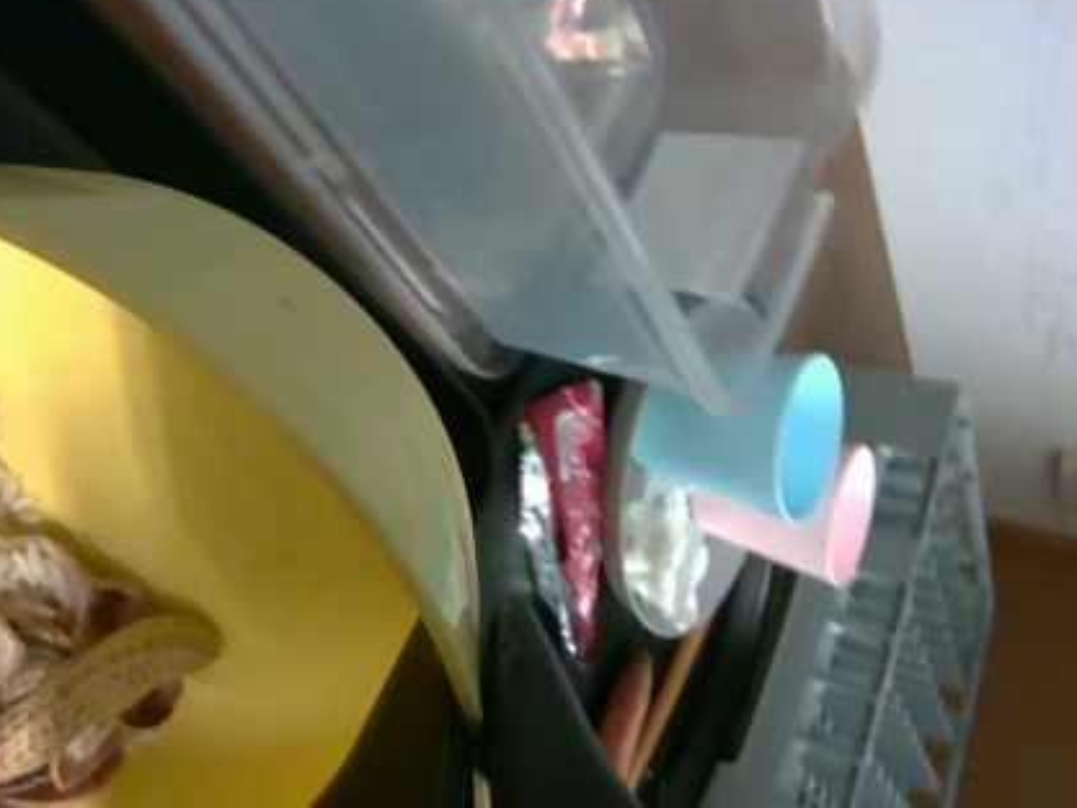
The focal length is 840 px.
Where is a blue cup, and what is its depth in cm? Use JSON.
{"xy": [755, 458], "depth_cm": 36.1}
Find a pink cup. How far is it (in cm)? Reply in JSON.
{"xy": [812, 545], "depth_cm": 43.1}
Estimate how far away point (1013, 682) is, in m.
1.02
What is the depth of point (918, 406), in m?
0.63
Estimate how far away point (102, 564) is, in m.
0.14
